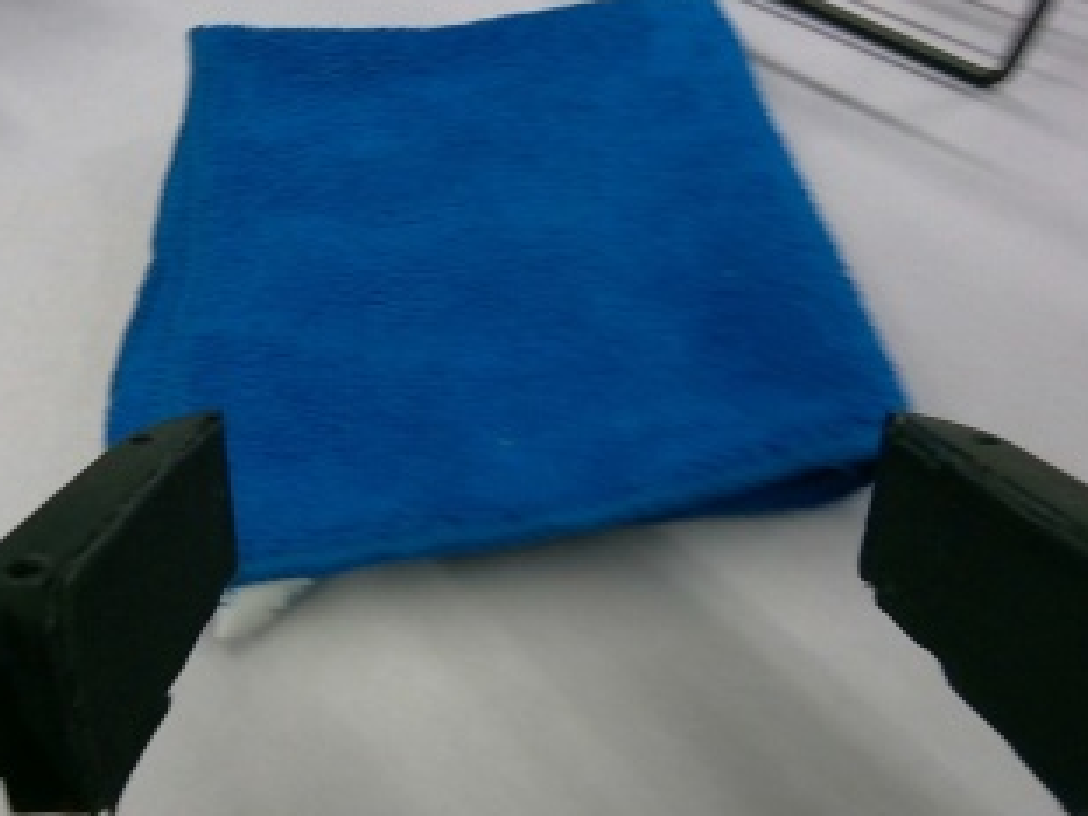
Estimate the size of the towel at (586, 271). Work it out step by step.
Physical span ≈ 15.5 cm
Endpoints: (133, 313), (834, 249)
Span in the image = √((834 − 133)² + (313 − 249)²) = 704 px
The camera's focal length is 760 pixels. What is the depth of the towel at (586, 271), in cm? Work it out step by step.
Distance from the camera = focal length × physical span / span in the image = 760 × 15.5 / 704 = 16.7 cm
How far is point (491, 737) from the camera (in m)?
0.130
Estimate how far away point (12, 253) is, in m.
0.213
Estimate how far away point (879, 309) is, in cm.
16.6
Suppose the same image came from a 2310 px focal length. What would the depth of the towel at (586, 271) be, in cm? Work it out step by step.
Distance from the camera = focal length × physical span / span in the image = 2310 × 15.5 / 704 = 50.9 cm
